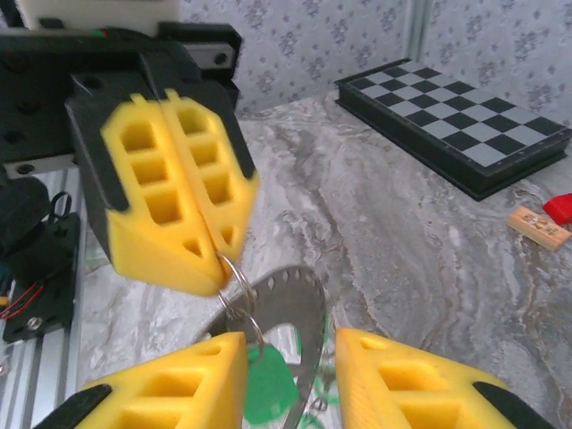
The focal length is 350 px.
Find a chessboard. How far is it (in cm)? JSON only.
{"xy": [483, 142], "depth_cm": 49.0}
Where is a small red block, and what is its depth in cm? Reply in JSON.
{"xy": [559, 207], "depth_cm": 42.1}
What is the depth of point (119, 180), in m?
0.100
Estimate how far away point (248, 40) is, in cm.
66.7
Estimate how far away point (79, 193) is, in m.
0.572
